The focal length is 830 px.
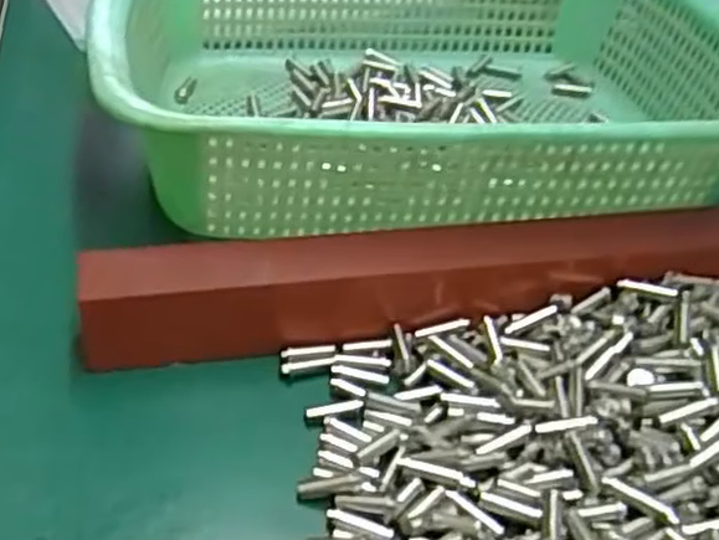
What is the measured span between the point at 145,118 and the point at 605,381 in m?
0.190

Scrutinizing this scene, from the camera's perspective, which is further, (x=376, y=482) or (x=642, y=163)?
(x=642, y=163)

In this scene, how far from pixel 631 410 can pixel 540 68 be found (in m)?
0.265

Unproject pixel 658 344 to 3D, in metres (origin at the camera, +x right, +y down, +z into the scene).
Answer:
(0.112, 0.028, 0.328)

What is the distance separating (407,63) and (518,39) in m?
0.067

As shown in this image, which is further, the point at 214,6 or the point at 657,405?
the point at 214,6

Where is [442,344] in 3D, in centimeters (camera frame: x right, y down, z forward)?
(3.1, 2.9, 32.4)

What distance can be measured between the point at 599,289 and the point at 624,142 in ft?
0.190

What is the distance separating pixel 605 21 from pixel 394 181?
0.747ft

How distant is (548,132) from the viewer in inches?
12.26

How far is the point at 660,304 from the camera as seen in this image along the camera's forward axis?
0.337 metres

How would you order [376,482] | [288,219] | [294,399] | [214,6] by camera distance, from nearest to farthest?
[376,482] < [294,399] < [288,219] < [214,6]

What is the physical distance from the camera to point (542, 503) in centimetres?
27.1

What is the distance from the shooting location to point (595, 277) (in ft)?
1.128

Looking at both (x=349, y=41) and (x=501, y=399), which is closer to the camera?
(x=501, y=399)

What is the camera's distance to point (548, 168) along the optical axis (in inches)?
13.15

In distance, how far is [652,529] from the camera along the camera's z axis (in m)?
0.269

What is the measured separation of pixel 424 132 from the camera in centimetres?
30.3

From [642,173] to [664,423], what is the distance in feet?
0.332

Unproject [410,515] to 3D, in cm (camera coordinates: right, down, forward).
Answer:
(1.6, 7.8, 26.7)

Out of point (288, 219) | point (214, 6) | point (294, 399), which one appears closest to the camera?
point (294, 399)

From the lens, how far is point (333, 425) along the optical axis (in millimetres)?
292

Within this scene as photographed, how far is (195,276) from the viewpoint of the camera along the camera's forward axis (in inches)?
11.47
